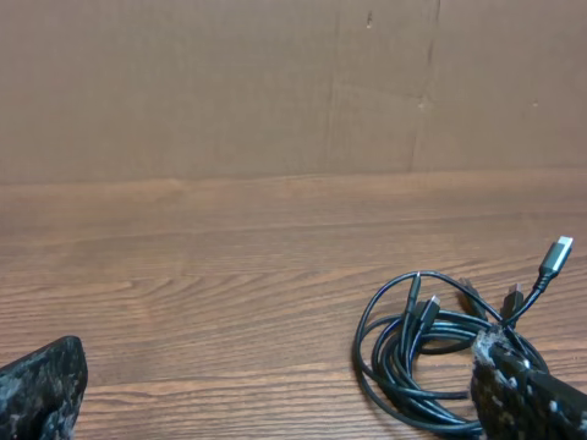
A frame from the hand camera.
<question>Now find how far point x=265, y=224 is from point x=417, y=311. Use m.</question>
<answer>about 0.226 m</answer>
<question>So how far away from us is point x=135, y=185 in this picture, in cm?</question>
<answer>about 58.5 cm</answer>
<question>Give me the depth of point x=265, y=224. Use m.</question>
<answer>about 0.495 m</answer>
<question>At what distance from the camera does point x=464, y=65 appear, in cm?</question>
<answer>about 59.9 cm</answer>
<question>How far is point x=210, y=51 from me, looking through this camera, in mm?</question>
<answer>about 535 mm</answer>
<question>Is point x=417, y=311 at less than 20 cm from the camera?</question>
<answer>no</answer>
